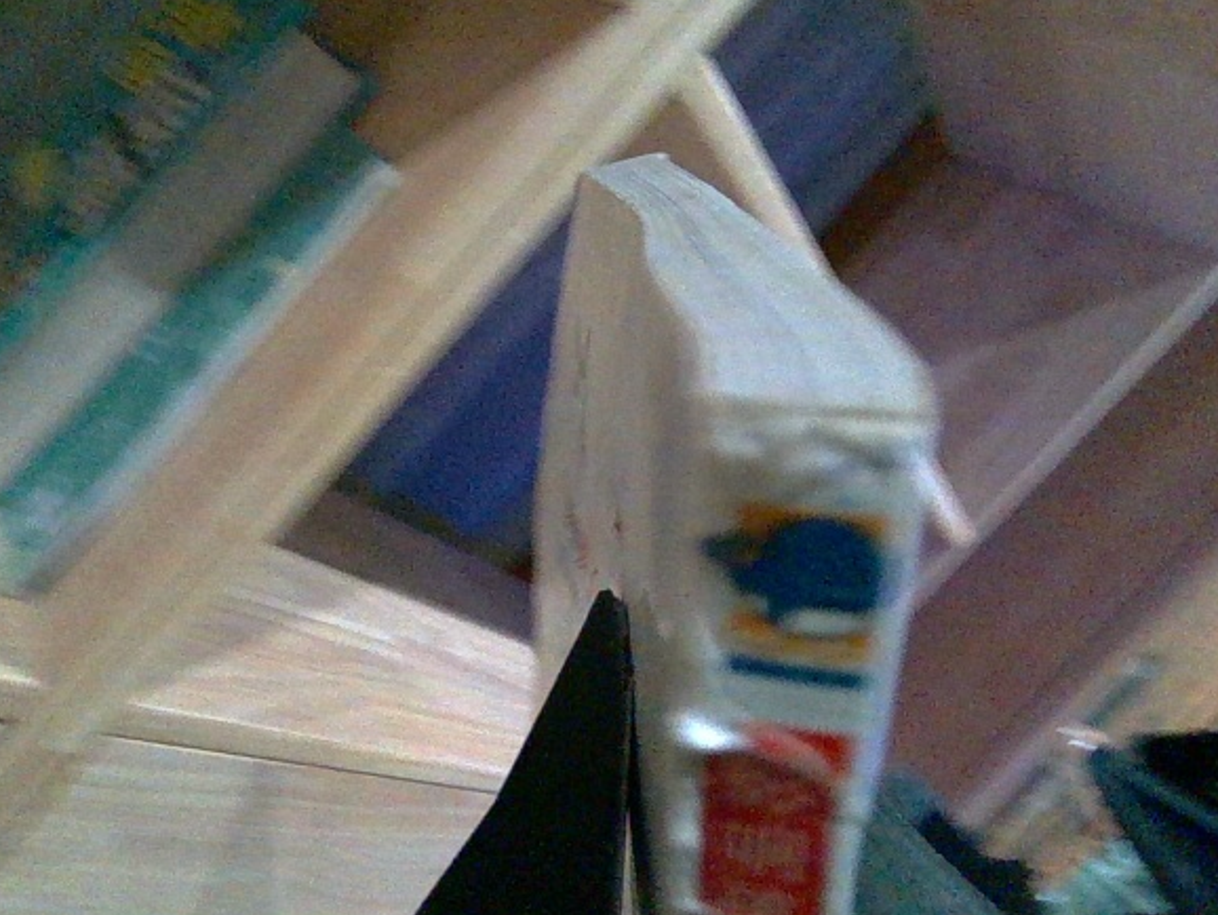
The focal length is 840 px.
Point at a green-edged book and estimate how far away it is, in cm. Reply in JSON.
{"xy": [152, 395], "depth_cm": 34.4}
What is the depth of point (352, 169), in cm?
34.2
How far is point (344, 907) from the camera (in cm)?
50.2
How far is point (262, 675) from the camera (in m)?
0.419
